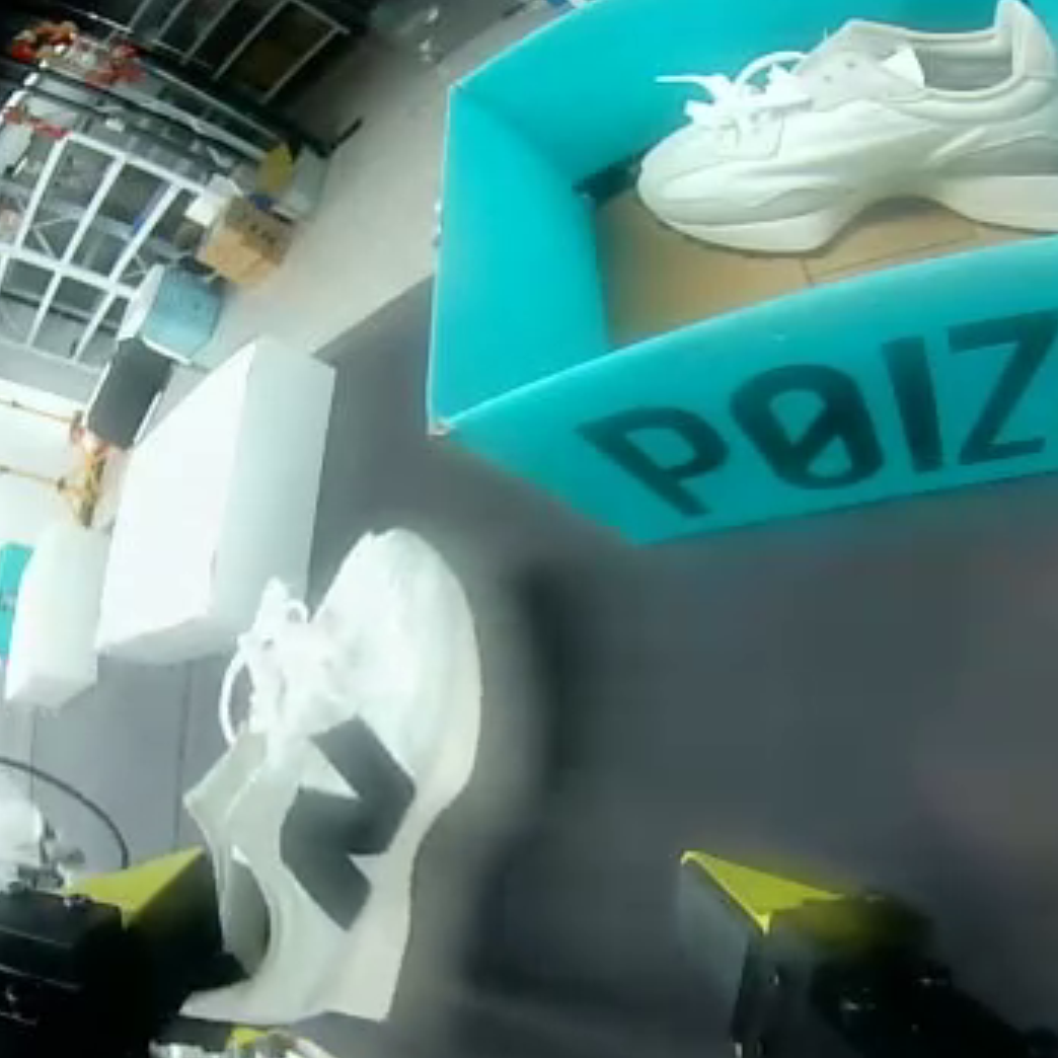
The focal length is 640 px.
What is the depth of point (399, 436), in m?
0.526
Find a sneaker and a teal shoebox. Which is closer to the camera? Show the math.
Sneaker: at (357, 737), depth ≈ 31.1 cm
Teal shoebox: at (904, 381), depth ≈ 16.5 cm
Comparison: 16.5 < 31.1
Answer: teal shoebox
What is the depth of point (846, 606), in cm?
26.3
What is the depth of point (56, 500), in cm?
394.0
